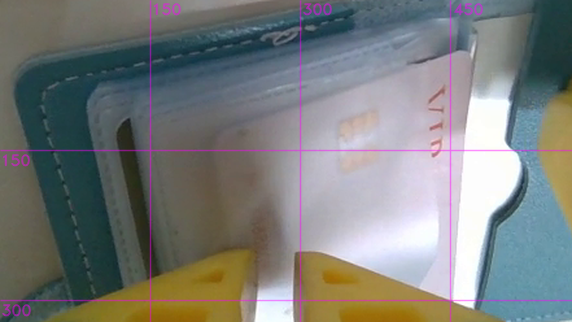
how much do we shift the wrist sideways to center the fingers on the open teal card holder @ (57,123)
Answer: That's 0.033 m left.
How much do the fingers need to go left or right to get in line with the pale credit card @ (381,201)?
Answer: 0.021 m right, roughly.
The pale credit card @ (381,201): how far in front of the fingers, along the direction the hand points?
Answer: Estimated 0.011 m.
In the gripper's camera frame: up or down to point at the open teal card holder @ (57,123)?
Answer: The answer is up.
